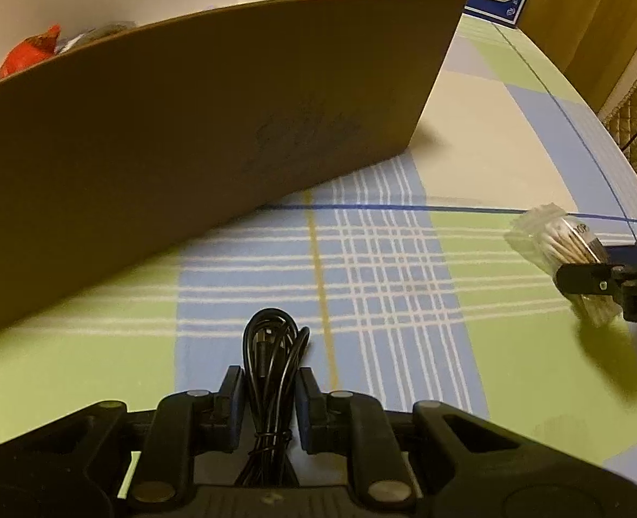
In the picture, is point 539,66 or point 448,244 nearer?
point 448,244

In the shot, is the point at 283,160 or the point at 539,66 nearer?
the point at 283,160

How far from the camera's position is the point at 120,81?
0.344 feet

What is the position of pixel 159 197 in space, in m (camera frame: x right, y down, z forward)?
(-0.066, -0.026, 0.159)

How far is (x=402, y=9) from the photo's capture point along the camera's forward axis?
15.0 centimetres

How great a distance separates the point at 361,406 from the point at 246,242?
0.418 feet

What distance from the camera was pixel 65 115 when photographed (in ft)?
0.330

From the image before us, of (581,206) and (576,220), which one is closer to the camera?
(576,220)

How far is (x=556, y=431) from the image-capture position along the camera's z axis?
17.4cm

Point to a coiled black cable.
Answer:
(271, 362)

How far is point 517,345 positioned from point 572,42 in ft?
2.516

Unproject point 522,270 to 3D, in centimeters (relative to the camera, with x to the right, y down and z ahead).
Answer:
(12.8, 0.6, 22.9)

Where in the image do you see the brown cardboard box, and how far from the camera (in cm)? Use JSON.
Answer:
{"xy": [152, 151], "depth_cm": 13.7}

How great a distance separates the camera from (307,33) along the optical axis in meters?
0.135

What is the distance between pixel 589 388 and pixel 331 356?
0.162 m

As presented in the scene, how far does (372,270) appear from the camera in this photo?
21.0 centimetres

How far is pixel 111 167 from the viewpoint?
13.0 centimetres

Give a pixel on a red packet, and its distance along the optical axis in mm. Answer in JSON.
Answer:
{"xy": [31, 51], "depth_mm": 182}

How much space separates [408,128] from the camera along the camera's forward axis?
0.240 metres

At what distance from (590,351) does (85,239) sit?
11.16 inches
